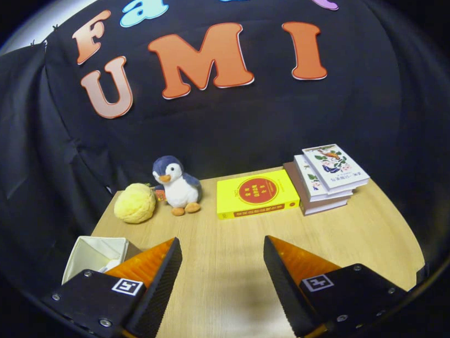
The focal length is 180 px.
Q1. Please tell me the depth of the penguin plush as seen from the camera. Tell me briefly.
A1. Roughly 57.8 centimeters.

Q2. Report the point-to-point distance between the yellow book located at (x=256, y=196) and the yellow fluffy ball located at (x=135, y=203). Tell me briefly.
A2. Roughly 40.7 centimeters in a straight line.

Q3. Which is the closer of the two, the yellow fluffy ball or the wooden table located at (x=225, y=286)? Answer in a sentence.
A3. The wooden table is closer to the camera.

Q4. Longest side of the yellow book — how long? Answer in a sentence.
A4. That's around 25.8 centimeters.

